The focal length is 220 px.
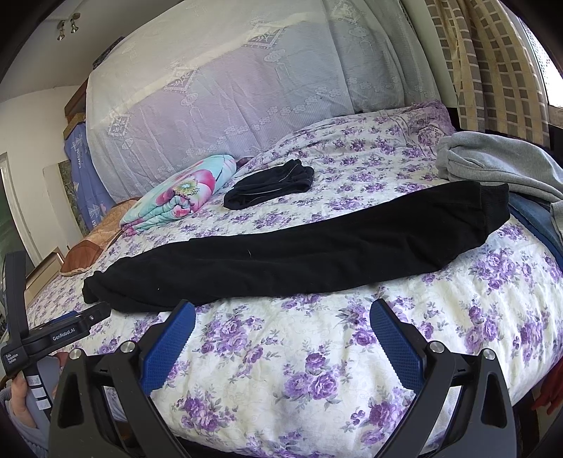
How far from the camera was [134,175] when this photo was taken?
1.01 meters

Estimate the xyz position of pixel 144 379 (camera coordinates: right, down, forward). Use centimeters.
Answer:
(-5.1, 5.1, 5.5)

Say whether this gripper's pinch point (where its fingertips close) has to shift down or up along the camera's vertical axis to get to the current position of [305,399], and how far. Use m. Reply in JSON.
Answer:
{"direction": "down", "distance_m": 0.088}

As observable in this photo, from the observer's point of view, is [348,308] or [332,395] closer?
[332,395]

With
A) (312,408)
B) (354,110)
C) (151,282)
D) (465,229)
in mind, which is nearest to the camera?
(312,408)

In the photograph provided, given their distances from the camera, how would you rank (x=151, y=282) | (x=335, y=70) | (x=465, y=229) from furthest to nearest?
(x=335, y=70) → (x=151, y=282) → (x=465, y=229)

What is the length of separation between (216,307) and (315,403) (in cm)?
17.9

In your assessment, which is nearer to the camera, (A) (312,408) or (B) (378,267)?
(A) (312,408)

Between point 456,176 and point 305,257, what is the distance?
373 millimetres

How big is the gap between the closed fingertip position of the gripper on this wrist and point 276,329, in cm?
9.2

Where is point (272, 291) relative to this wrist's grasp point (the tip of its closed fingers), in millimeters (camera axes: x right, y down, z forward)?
(-14, 23, 115)

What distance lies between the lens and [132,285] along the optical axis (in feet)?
0.95

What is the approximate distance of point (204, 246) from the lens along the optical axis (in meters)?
0.37

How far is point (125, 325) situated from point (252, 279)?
23.7 cm

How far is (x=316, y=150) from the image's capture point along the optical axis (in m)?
0.77

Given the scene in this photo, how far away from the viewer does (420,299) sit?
0.598 feet

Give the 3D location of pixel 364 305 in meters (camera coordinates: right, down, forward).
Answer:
(0.082, 0.066, 0.202)

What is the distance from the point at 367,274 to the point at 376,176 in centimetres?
39.4

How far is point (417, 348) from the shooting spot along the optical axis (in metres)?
0.06

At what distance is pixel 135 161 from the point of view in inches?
37.67

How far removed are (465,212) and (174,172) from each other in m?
1.21

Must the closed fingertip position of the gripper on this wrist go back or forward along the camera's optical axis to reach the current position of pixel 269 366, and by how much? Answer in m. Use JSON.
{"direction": "forward", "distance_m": 0.039}

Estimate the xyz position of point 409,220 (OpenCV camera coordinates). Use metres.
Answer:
(0.145, -0.022, 0.218)

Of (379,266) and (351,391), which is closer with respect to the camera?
(351,391)

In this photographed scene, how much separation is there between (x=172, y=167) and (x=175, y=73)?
512 millimetres

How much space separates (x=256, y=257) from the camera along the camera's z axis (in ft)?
1.05

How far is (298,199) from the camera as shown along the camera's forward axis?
516 millimetres
